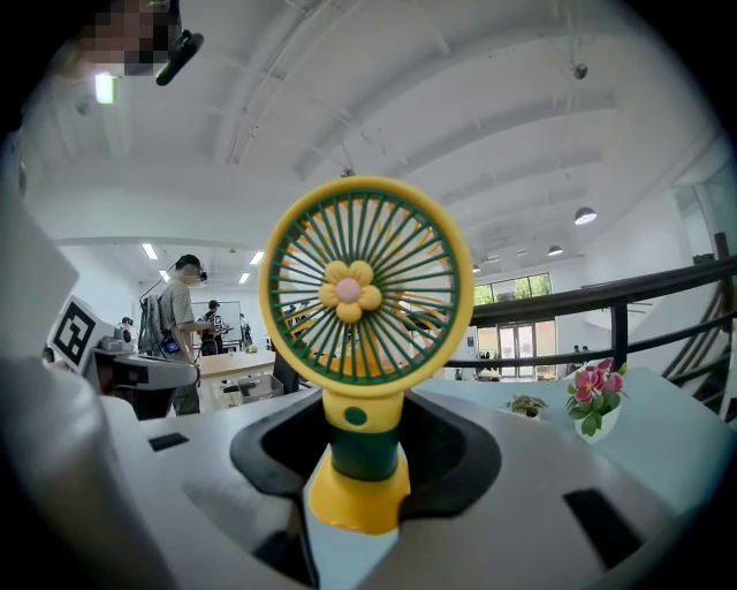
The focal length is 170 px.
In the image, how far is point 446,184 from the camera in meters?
2.999

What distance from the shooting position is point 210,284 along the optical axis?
3981mm

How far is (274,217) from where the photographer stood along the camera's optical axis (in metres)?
2.110

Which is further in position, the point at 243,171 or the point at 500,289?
the point at 500,289

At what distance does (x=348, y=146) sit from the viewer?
203.2 cm

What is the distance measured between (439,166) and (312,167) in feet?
7.106

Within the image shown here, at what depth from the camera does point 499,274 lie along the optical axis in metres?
4.677

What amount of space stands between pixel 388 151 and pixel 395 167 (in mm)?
394

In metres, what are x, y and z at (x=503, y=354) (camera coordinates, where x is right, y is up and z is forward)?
(4.657, -1.804, 4.972)

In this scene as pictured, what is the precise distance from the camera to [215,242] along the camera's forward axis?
157.4 centimetres

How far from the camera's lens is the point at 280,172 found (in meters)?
2.144

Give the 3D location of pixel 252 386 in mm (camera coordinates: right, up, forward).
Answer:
(-869, -636, 1091)

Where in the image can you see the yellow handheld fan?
(364,288)

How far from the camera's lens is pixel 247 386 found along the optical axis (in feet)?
3.488

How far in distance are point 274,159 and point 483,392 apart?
3270 millimetres

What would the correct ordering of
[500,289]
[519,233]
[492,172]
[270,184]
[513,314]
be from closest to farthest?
[513,314] → [270,184] → [492,172] → [519,233] → [500,289]

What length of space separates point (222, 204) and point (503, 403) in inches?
112.90

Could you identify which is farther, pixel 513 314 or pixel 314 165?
pixel 314 165
